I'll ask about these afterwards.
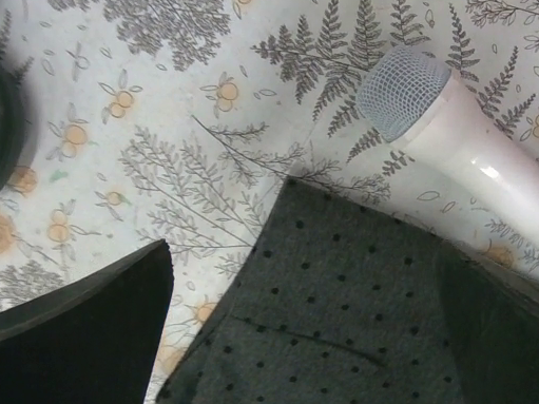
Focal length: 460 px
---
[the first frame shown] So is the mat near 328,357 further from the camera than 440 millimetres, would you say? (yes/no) No
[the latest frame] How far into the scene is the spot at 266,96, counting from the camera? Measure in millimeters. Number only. 258
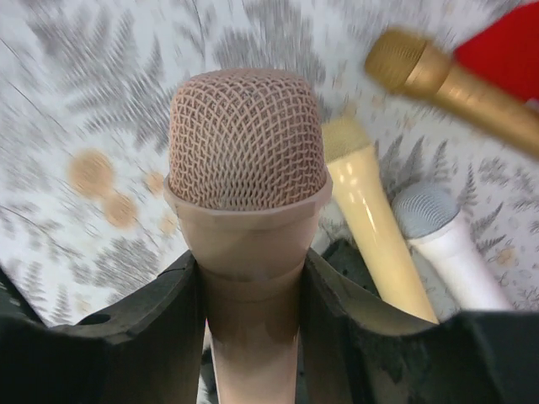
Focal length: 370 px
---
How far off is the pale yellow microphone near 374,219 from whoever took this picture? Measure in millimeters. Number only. 271
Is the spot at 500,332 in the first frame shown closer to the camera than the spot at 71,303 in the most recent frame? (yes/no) Yes
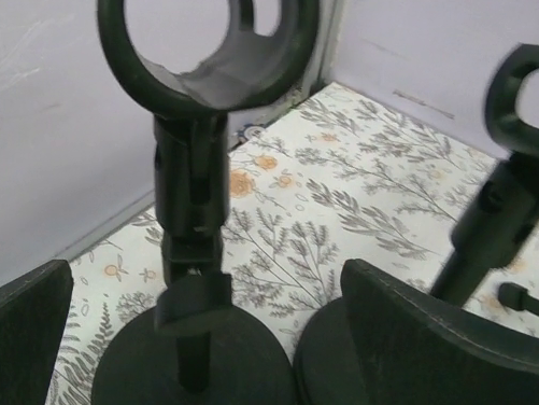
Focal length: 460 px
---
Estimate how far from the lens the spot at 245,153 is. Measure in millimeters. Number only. 406
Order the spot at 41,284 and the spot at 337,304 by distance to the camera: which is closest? spot at 41,284
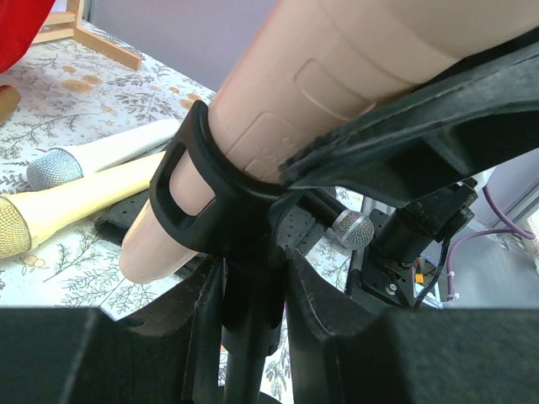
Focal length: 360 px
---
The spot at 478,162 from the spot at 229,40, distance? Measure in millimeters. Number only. 724
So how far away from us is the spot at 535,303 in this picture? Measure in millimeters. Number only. 592
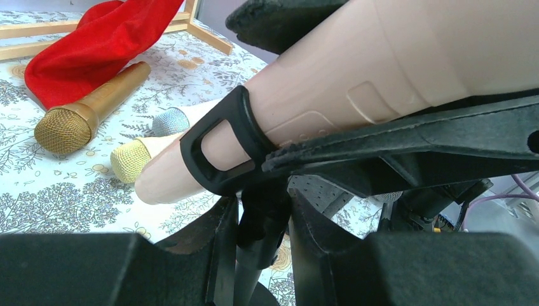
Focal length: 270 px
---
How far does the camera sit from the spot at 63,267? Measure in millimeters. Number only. 31
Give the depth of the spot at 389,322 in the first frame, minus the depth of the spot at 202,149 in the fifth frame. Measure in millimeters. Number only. 151
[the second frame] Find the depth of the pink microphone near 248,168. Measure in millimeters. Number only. 89
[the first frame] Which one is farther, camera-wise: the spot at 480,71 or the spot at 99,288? spot at 480,71
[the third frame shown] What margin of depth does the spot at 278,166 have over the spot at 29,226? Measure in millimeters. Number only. 84
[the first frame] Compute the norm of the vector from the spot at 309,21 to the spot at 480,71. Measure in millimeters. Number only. 99
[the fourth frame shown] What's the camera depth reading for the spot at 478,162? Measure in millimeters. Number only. 115
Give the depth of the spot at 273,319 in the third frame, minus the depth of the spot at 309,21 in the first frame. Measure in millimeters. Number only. 48
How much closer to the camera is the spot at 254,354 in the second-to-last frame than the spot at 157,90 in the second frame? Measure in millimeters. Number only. 179
